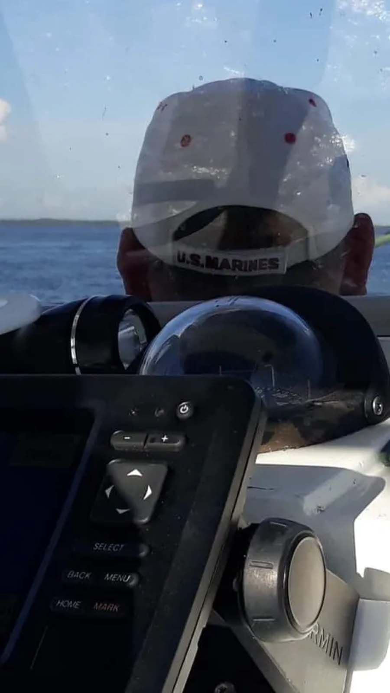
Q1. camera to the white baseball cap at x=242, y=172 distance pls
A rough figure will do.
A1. Depth: 39 inches.

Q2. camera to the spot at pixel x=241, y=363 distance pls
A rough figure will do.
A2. Depth: 27 inches.

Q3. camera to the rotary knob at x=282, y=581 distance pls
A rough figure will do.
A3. Depth: 20 inches.

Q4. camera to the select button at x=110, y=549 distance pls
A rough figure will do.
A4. Depth: 20 inches.

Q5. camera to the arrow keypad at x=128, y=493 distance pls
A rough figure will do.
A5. Depth: 21 inches.

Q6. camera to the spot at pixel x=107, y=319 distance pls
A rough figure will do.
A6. Depth: 29 inches.

